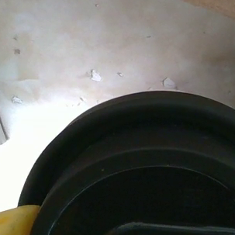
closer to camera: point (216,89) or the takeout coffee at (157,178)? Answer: The takeout coffee at (157,178).
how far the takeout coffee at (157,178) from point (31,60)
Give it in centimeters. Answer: 15.7 cm.
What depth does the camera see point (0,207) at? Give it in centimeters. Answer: 22.2 cm.
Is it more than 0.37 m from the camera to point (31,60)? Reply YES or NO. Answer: NO.
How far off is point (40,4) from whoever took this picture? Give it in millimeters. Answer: 201 mm.
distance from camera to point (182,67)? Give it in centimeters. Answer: 19.1 cm.
